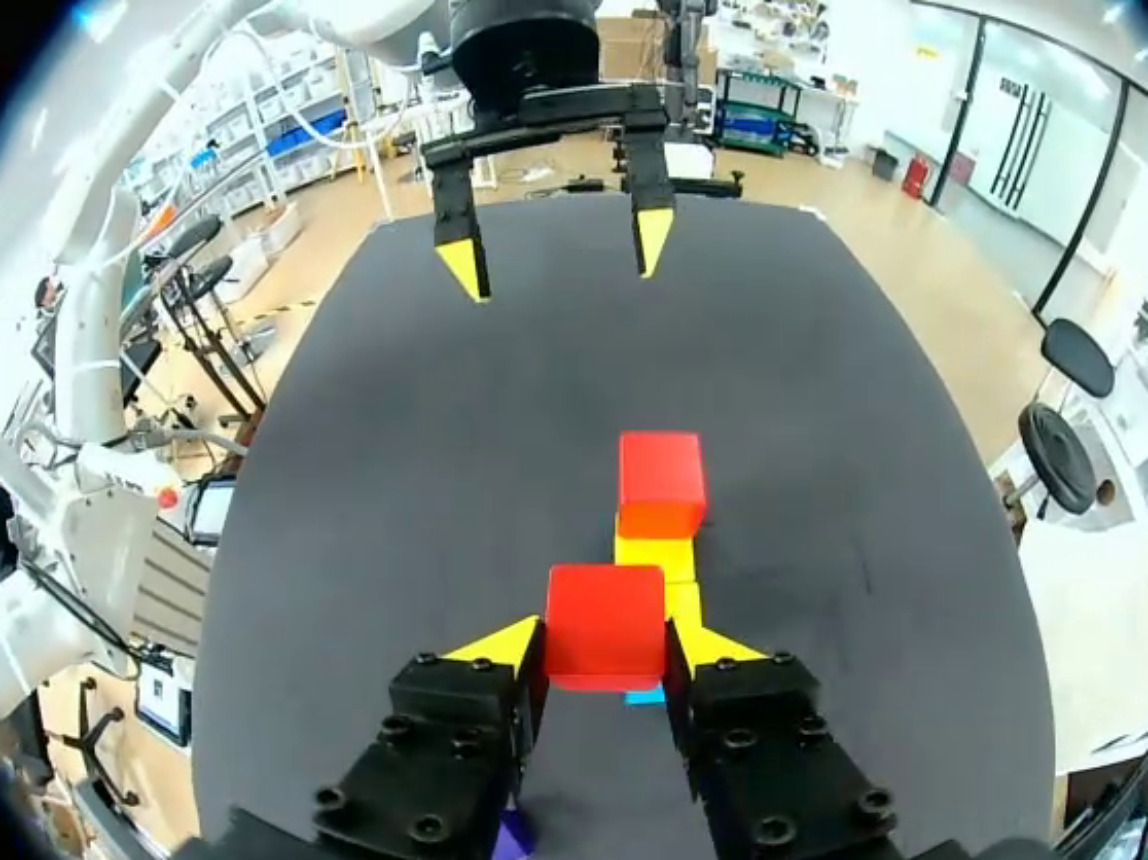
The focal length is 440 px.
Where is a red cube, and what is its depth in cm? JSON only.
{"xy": [663, 498], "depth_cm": 14.5}
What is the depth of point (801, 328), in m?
0.38
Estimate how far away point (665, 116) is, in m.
0.18
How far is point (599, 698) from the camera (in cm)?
21.1
